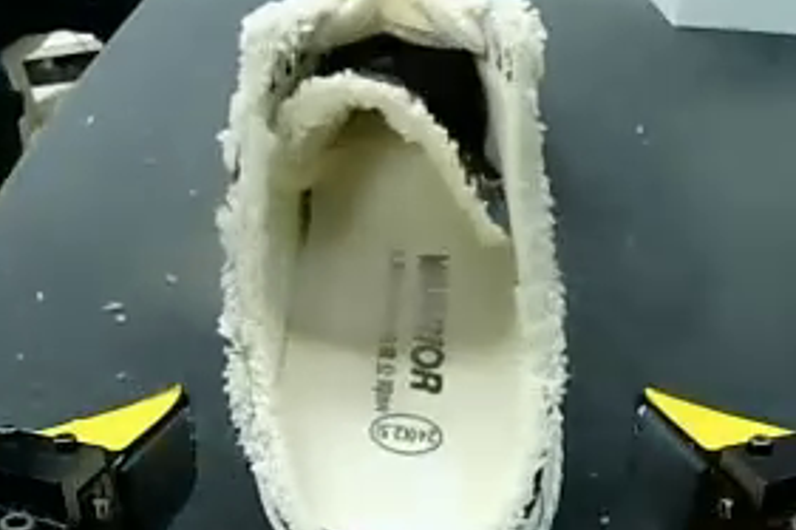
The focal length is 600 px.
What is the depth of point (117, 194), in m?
0.249
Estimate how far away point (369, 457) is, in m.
0.130
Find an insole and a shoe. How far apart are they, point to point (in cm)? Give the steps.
Insole: pixel (400, 386), depth ≈ 14.7 cm
Shoe: pixel (395, 307), depth ≈ 16.5 cm
Offset in the image plane ≈ 1.7 cm
Depth offset = 16.5 - 14.7 = 1.8 cm
Straight-line distance = √(offset in the image plane² + depth offset²) = √(1.7² + 1.8²) = 2.5 cm
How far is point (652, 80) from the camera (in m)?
0.307
